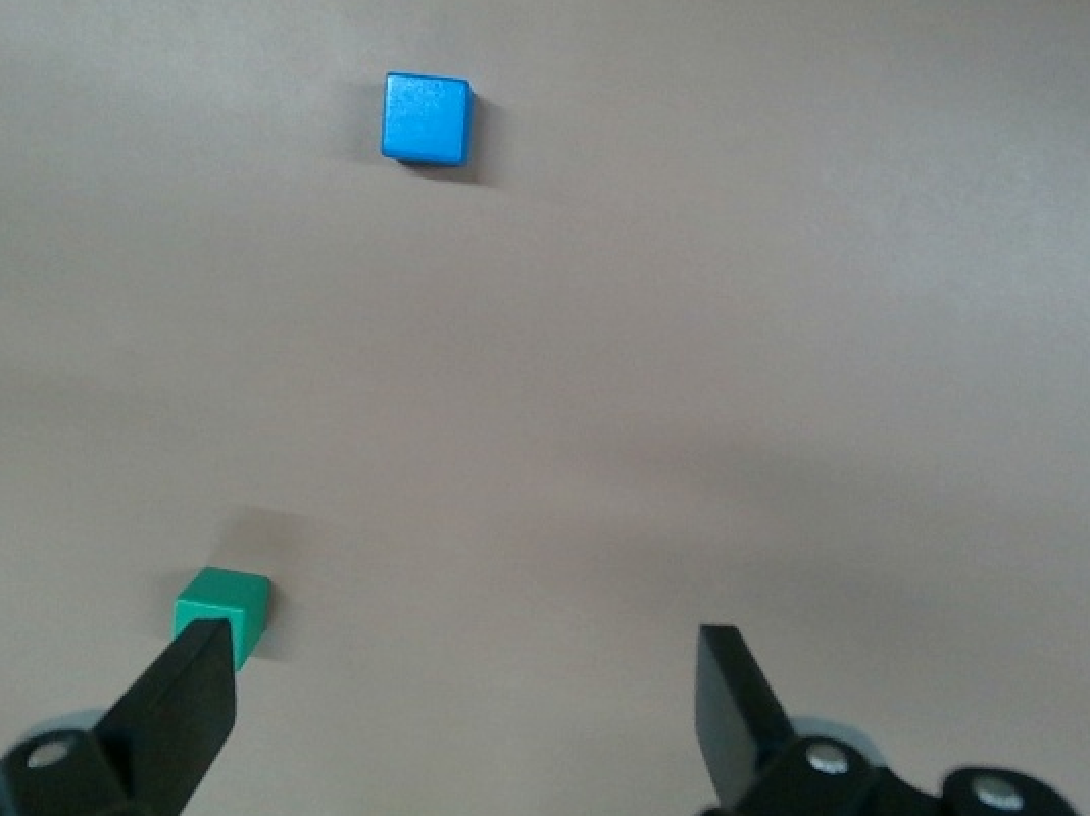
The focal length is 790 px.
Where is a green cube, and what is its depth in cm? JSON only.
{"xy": [231, 596], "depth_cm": 56.1}
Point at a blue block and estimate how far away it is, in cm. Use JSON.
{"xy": [427, 109], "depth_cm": 47.5}
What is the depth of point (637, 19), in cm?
51.5
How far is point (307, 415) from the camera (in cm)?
56.5
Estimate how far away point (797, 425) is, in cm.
56.4
